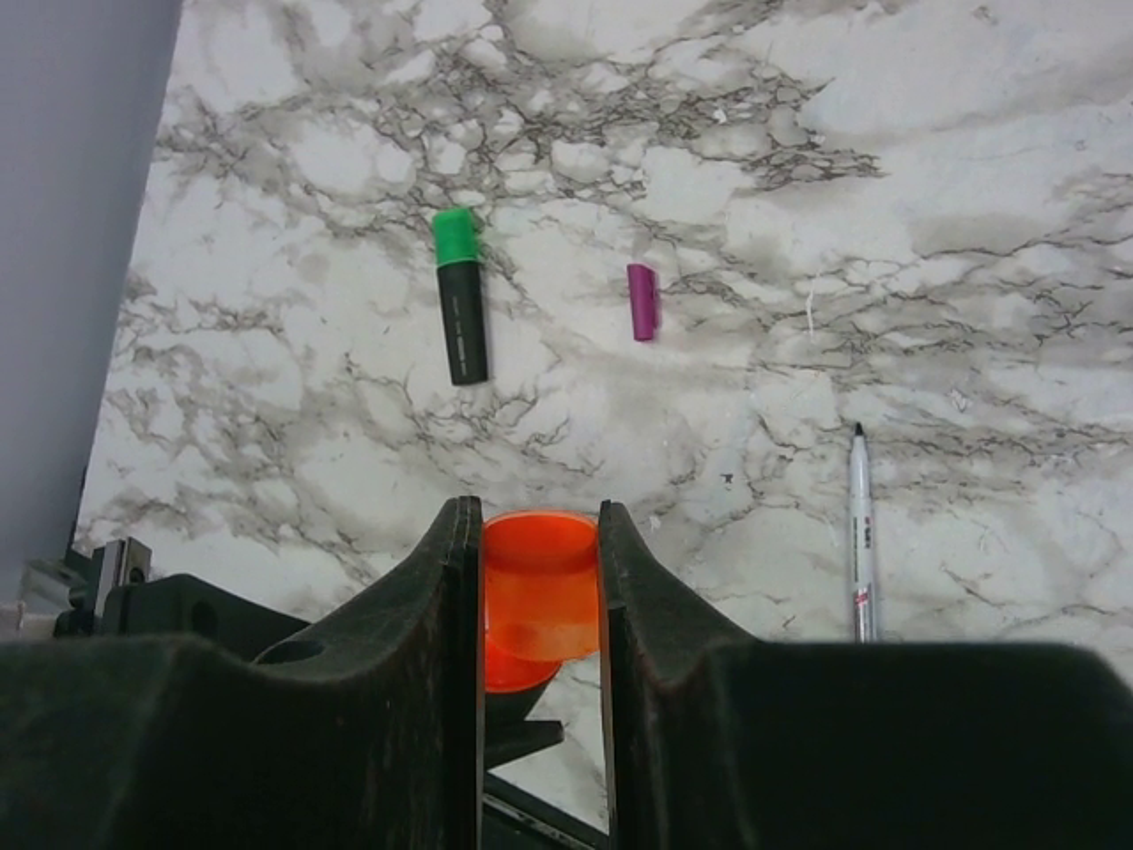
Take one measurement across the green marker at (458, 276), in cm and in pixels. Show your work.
Real span ≈ 10.6 cm
Edge pixels: (451, 210), (471, 382)
Span in pixels = sqrt((471 - 451)^2 + (382 - 210)^2) = 173 px
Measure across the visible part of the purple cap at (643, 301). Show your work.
Real span ≈ 4.2 cm
Edge pixels: (641, 265), (647, 341)
Span in pixels = sqrt((647 - 641)^2 + (341 - 265)^2) = 76 px
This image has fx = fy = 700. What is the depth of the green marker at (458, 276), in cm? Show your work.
Depth = focal length * real span / span in pixels = 700 * 10.6 / 173 = 42.9 cm
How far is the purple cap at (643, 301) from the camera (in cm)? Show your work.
Depth = focal length * real span / span in pixels = 700 * 4.2 / 76 = 38.7 cm
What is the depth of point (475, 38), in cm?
44.0
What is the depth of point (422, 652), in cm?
7.6
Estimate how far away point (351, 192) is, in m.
0.47
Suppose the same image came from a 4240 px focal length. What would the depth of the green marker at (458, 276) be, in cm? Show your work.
Depth = focal length * real span / span in pixels = 4240 * 10.6 / 173 = 259.8 cm
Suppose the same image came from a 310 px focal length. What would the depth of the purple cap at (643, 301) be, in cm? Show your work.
Depth = focal length * real span / span in pixels = 310 * 4.2 / 76 = 17.1 cm
